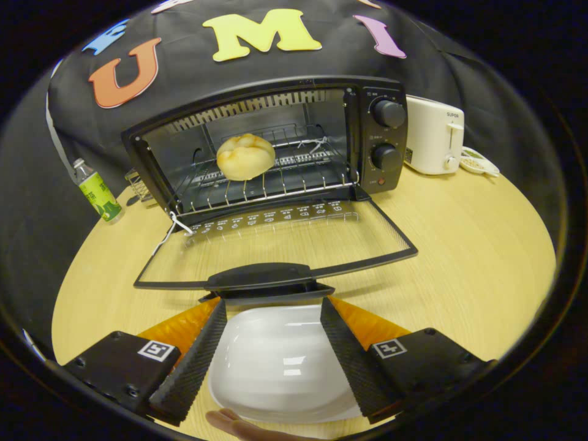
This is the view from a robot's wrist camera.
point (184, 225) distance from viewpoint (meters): 0.235
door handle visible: Yes
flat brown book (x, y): Not in view
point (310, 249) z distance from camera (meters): 0.224
